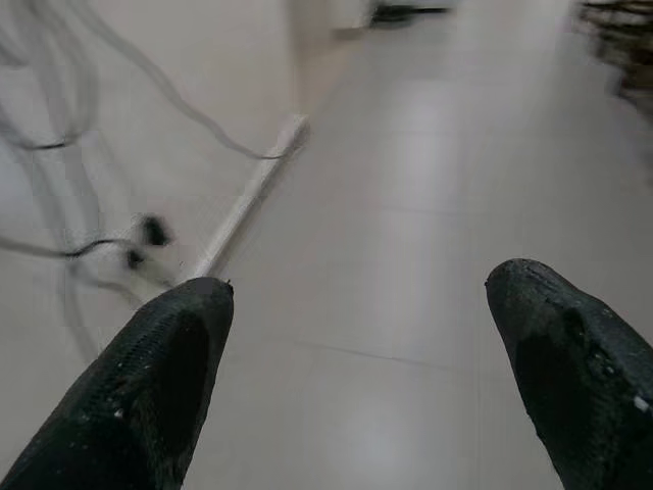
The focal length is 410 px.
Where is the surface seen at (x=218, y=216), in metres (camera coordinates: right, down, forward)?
(-0.287, -0.070, 1.086)

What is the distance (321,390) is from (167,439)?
2.782ft

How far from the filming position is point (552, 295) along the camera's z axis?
3.12 inches

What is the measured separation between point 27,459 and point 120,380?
1.4 centimetres

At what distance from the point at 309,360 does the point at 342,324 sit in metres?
0.114

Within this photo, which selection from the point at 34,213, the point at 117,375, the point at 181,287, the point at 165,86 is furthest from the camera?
the point at 165,86

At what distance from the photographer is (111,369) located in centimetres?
6.4

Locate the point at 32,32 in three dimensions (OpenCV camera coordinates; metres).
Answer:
(-0.391, -0.280, 0.546)

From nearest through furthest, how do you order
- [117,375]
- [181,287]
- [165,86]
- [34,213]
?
[117,375], [181,287], [34,213], [165,86]

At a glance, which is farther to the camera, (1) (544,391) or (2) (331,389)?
(2) (331,389)

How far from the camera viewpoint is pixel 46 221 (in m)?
0.608

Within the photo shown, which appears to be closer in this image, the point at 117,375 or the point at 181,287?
the point at 117,375

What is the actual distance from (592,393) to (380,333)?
2.945 ft

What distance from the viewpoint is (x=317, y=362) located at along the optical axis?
2.974 feet

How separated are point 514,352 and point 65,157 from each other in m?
0.704

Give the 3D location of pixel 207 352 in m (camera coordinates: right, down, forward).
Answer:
(-0.025, 0.022, 0.085)

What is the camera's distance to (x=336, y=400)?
2.814 feet

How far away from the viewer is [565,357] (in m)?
0.071

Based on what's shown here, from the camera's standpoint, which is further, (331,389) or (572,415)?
(331,389)

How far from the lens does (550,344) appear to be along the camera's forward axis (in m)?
0.076

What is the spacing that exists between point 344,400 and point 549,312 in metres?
0.840

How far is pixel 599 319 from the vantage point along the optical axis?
0.070 m

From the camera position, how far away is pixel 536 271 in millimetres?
89
